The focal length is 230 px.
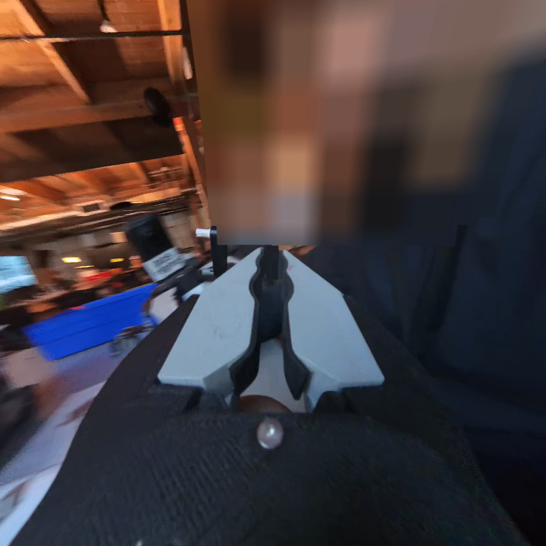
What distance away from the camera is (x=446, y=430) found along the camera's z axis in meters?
0.054

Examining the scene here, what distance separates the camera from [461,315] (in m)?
0.222

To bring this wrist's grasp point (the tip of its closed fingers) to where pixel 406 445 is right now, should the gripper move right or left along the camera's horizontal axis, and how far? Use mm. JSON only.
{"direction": "right", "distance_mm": 29}

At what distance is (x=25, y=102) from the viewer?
3.014 meters

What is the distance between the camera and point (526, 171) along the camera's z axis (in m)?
0.179

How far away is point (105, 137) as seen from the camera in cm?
336.3

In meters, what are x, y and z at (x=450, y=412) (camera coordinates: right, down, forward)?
(0.192, 0.151, 0.248)

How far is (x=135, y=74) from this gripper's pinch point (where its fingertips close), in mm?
4640

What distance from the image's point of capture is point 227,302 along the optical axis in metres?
0.091

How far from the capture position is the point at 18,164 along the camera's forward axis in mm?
3089

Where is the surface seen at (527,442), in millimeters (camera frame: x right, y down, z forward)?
(228, 152, 205)

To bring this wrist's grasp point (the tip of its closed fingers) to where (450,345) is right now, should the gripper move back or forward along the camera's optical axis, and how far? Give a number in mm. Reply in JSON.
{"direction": "forward", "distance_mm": 82}

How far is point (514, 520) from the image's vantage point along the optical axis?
208 mm

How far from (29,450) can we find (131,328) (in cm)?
20.3

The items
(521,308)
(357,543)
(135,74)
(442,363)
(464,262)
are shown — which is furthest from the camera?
(135,74)

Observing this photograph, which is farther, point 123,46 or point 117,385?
point 123,46

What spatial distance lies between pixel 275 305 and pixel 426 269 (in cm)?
22.4

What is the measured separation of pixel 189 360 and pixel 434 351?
0.911ft

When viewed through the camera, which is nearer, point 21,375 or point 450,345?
point 450,345

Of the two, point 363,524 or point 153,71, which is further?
point 153,71

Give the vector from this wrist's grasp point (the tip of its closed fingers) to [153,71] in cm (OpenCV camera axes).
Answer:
(-171.8, -289.0, 315.5)

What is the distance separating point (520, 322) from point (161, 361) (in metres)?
0.264

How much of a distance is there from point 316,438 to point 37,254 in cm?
397.8

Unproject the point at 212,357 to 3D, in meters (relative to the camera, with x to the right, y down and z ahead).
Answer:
(-0.019, 0.026, 0.070)

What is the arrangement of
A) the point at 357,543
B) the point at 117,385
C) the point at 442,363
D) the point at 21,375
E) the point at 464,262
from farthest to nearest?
the point at 21,375, the point at 442,363, the point at 464,262, the point at 117,385, the point at 357,543

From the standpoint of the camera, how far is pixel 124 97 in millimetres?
3345

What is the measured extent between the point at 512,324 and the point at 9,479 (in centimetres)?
50.7
